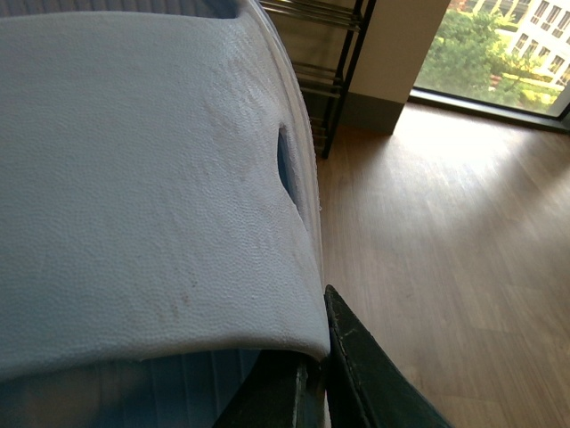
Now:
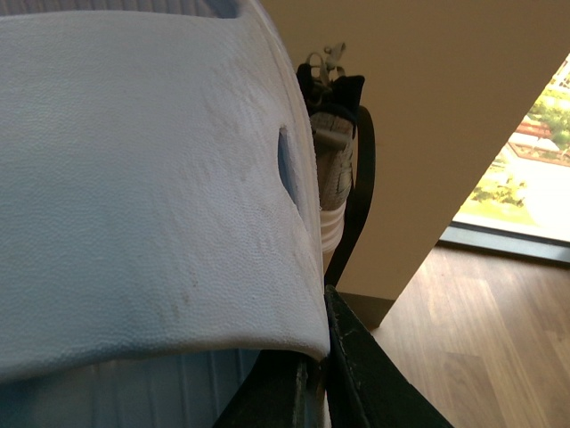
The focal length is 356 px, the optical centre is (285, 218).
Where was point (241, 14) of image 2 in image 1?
moved
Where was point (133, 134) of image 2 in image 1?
moved
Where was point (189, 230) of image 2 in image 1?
moved
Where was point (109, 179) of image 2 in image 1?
moved
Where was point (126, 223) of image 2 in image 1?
moved
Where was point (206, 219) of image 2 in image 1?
moved
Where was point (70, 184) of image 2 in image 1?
moved
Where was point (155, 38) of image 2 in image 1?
moved
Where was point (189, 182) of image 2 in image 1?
moved
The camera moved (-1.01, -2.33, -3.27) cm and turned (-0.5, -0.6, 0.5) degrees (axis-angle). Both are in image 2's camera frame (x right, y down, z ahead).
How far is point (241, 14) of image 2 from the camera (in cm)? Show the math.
Match in image 1: it moved, so can't triangulate
Estimated depth ≈ 9.8 cm
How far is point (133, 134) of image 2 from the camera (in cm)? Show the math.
Match in image 1: it moved, so can't triangulate
Estimated depth ≈ 6.6 cm
